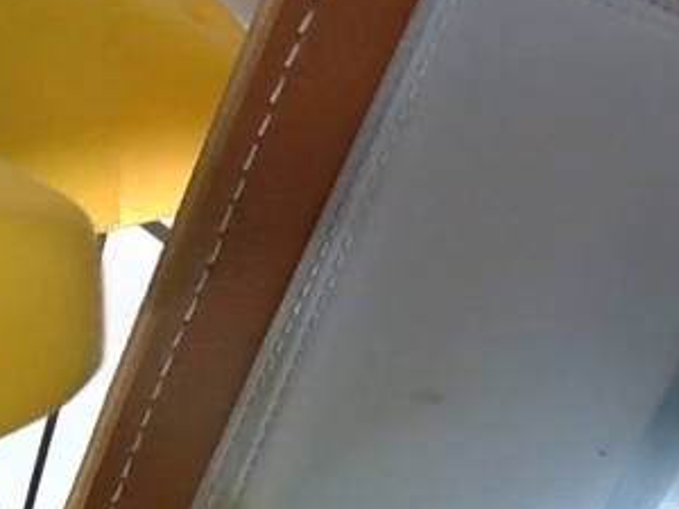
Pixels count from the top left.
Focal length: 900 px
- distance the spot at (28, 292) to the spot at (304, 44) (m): 0.027
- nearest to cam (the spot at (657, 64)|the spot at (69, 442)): spot at (657, 64)
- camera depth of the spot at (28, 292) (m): 0.063
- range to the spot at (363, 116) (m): 0.074
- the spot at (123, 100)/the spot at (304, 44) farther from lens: spot at (123, 100)
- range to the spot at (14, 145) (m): 0.114
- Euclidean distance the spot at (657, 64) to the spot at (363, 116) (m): 0.032
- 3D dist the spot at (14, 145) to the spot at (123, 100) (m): 0.018
